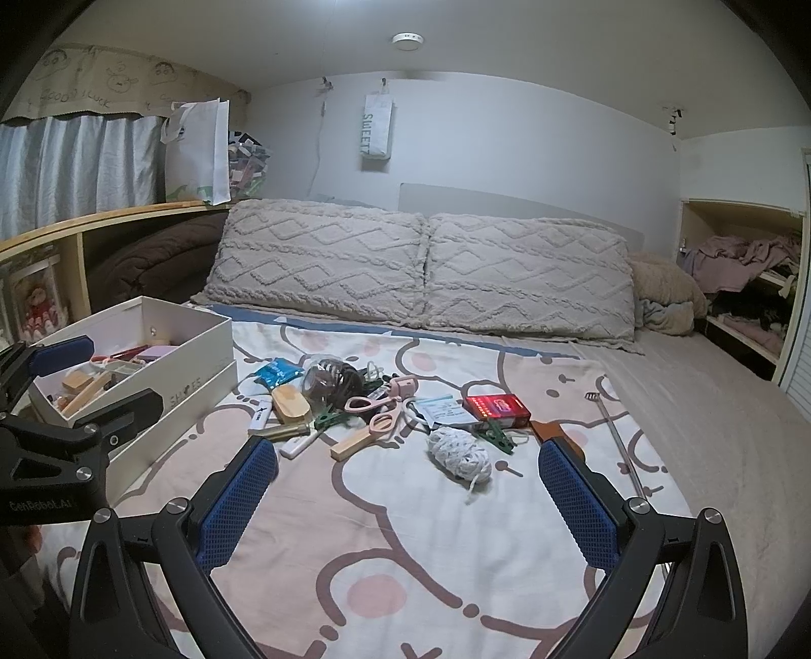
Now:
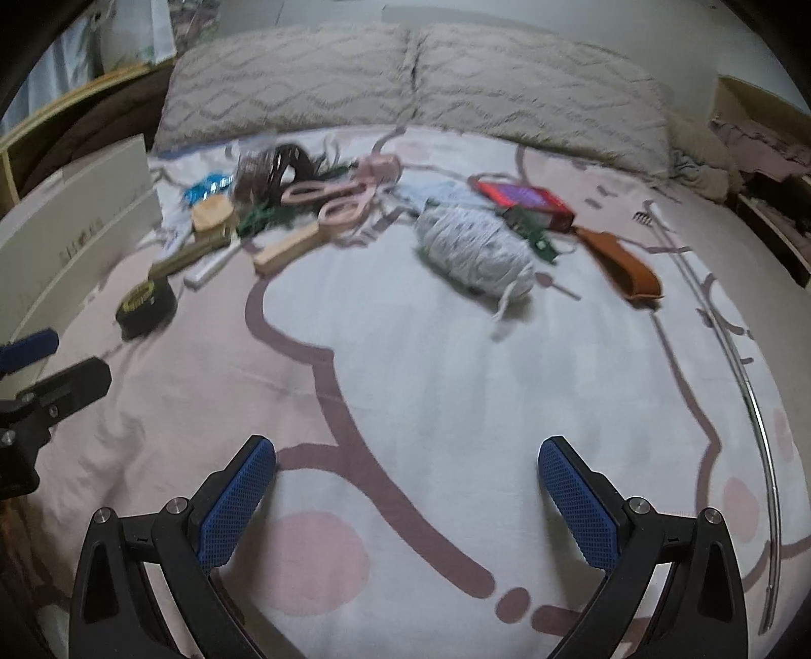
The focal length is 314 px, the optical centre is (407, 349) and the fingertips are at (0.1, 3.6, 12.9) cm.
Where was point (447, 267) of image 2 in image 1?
[444, 465]
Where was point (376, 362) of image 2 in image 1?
[407, 514]
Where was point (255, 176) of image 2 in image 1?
[325, 388]
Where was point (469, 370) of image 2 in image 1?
[452, 518]
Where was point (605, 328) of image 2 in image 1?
[533, 493]
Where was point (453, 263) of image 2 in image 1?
[447, 464]
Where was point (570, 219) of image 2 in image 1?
[527, 417]
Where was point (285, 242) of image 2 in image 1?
[350, 440]
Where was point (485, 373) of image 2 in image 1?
[460, 520]
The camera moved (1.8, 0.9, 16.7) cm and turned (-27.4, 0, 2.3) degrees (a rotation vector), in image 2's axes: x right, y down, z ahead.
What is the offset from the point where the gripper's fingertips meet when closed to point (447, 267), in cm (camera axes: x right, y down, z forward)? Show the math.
Match in image 1: (444, 465)
Lens distortion: too large to triangulate
Depth: about 17.9 cm
Right of the camera = (x - centre x) * depth / focal length = (447 - 407) * 17.9 / 314 = 2.3 cm
Down from the camera = (y - centre y) * depth / focal length = (267 - 349) * 17.9 / 314 = -4.7 cm
Offset = (right, down, depth) - fingertips = (2.3, -4.7, 17.9) - (0.1, 3.6, 12.9) = (2.2, -8.3, 5.0) cm
If I closed now, would that point be between the fingertips? no
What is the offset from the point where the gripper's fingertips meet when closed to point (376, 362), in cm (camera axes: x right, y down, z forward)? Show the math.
Match in image 1: (407, 514)
Lens distortion: noticeable, but triangulation still works here
Without the rotation = (407, 514) rotated by (27.4, 0, -2.3) degrees = (410, 351)
Parallax in x = 410 - 376 = 34 px
Pixels from centre = 410 - 407 = 3 px
Depth = (focal length * move right - pixels from centre * move ahead) / parallax = (314 * 1.8 - 3 * 16.7) / 34 = (565.2 - 50.1) / 34 = 515.1 / 34 = 15.2 cm
Right of the camera = (x - centre x) * depth / focal length = (376 - 407) * 15.2 / 314 = -1.5 cm
Down from the camera = (y - centre y) * depth / focal length = (362 - 349) * 15.2 / 314 = 0.6 cm
Offset = (right, down, depth) - fingertips = (-1.5, 0.6, 15.2) - (0.1, 3.6, 12.9) = (-1.6, -3.0, 2.3) cm
If I closed now, would that point be between the fingertips? no
